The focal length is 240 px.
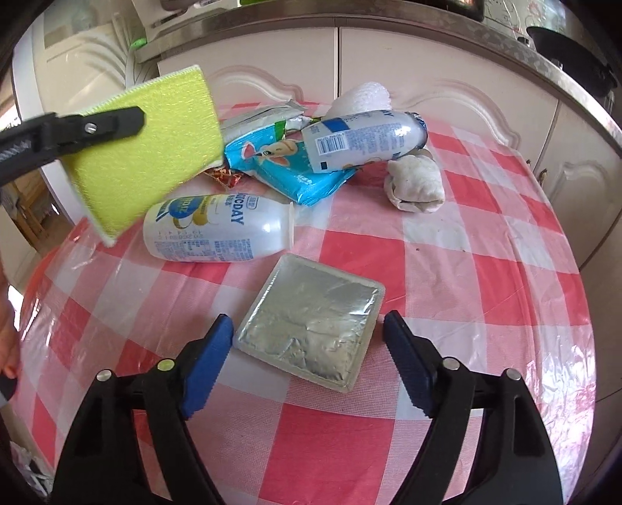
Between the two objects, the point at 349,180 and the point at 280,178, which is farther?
the point at 349,180

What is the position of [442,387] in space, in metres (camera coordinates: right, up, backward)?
(0.045, -0.045, -0.061)

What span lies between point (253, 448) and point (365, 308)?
9.3 centimetres

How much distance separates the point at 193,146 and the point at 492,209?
263mm

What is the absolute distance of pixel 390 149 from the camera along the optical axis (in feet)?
0.510

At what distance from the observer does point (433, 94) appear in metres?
0.281

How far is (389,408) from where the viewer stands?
0.308ft

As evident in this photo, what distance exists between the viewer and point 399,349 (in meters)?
0.093

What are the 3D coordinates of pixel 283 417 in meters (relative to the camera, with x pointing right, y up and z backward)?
(-0.012, -0.079, -0.095)

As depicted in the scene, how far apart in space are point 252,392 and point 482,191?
262 mm

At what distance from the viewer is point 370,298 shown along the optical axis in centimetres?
12.2

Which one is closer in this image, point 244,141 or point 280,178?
point 280,178

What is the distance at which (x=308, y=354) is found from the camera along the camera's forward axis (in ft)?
0.354

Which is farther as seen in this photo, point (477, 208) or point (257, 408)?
point (477, 208)

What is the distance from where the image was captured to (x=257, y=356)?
11.0 centimetres

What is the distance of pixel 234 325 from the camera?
12.5 centimetres

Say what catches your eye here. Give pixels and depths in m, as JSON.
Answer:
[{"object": "blue snack wrapper", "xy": [280, 163], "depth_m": 0.184}, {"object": "flat silver foil packet", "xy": [311, 330], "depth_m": 0.115}, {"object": "crumpled tissue", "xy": [415, 186], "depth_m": 0.152}, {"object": "red checked tablecloth", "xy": [485, 272], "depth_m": 0.136}]

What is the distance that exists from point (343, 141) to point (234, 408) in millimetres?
175
